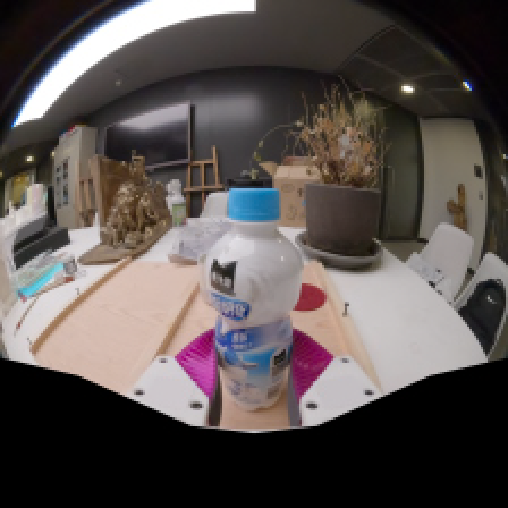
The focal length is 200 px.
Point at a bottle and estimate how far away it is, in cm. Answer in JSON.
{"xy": [252, 291], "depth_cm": 8.7}
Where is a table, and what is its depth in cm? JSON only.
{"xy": [103, 318], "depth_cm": 27.3}
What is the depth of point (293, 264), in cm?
9.6
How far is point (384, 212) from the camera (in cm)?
276.0
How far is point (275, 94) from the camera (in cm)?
198.2
